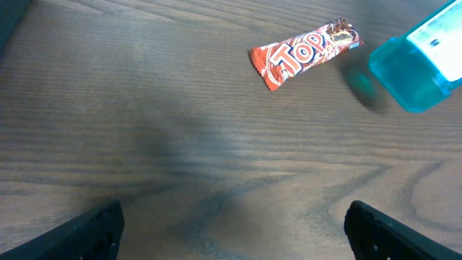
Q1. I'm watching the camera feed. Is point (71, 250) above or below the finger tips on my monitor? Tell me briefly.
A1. Point (71, 250) appears below the finger tips in the shot.

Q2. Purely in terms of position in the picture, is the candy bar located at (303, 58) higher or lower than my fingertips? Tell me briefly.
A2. The candy bar located at (303, 58) is higher in the picture.

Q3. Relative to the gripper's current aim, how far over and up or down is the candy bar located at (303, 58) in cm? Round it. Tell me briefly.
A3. The offset is 8 centimeters right and 3 centimeters up.

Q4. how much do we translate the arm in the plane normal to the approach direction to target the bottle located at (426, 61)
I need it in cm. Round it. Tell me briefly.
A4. Slide 17 centimeters right and 4 centimeters up.

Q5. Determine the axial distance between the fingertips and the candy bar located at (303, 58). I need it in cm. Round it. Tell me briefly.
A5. Roughly 20 centimeters.

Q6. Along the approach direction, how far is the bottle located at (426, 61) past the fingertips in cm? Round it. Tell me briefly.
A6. Something like 14 centimeters.

